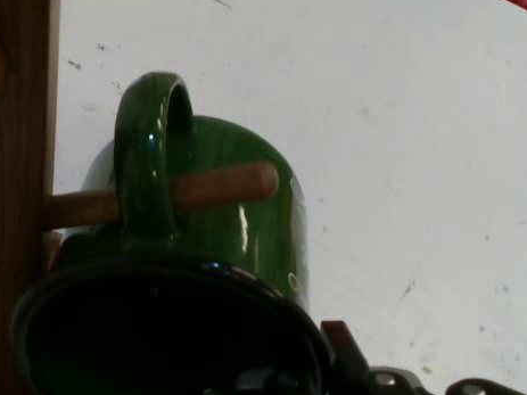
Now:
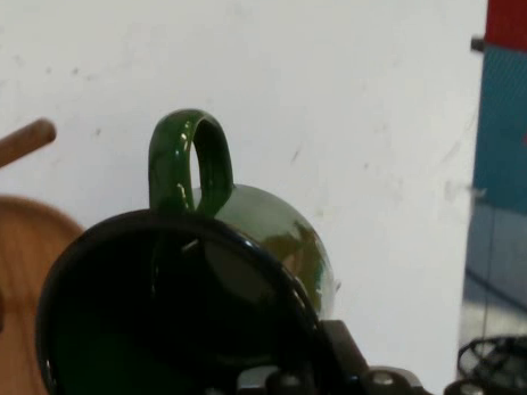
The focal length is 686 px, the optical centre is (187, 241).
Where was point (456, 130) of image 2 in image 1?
out of view
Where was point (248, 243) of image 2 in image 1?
moved
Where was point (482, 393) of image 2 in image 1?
on the gripper
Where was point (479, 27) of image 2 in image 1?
out of view
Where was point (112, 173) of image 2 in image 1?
hidden
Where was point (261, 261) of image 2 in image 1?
moved
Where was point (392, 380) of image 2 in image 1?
on the gripper
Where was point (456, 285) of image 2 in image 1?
out of view
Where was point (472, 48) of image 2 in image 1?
out of view
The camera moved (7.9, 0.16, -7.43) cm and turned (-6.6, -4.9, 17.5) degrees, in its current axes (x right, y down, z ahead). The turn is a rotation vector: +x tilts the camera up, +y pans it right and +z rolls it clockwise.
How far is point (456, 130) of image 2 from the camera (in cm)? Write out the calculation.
In image 1: out of view, so can't triangulate
Depth ≈ 45.2 cm
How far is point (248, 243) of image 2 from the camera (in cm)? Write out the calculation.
In image 1: it moved, so can't triangulate
Depth ≈ 16.9 cm
